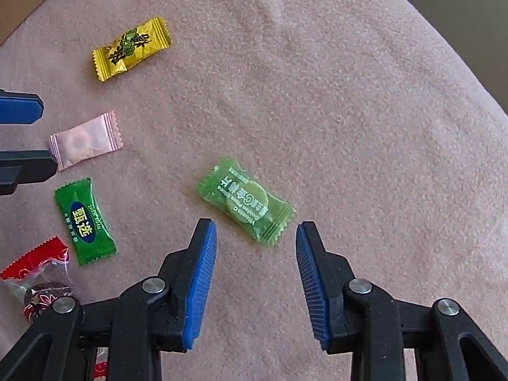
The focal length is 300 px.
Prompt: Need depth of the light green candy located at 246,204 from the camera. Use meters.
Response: 0.149 m

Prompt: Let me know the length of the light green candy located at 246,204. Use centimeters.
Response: 4.8 cm

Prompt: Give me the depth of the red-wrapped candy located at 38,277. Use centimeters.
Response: 12.9 cm

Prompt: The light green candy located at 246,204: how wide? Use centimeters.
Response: 2.2 cm

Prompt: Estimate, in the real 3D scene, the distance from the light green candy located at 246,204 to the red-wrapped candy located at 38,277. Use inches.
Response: 5.0 in

